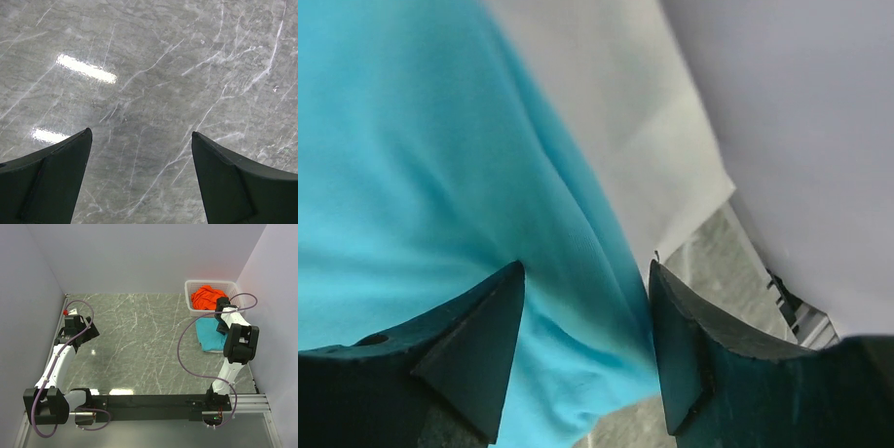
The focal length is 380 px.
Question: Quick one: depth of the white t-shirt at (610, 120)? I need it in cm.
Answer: 18.0 cm.

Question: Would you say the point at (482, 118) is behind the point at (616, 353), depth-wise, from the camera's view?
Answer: No.

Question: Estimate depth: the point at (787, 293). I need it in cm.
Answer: 40.9 cm.

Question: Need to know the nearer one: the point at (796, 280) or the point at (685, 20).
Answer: The point at (685, 20).

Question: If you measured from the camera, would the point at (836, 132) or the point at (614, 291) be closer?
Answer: The point at (614, 291).

